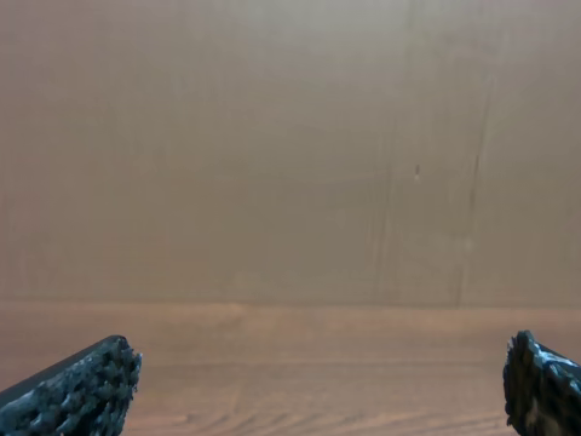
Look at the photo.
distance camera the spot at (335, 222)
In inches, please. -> About 24.8 inches.
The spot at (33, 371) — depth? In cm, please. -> I'd say 48.7 centimeters.
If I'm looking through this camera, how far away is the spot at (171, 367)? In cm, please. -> The camera is 49.3 centimeters from the spot at (171, 367).
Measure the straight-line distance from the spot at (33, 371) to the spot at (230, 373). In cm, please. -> ~22.9 centimeters
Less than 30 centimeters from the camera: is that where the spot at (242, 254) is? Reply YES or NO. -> NO
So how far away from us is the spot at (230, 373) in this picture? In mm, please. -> Looks like 482 millimeters.
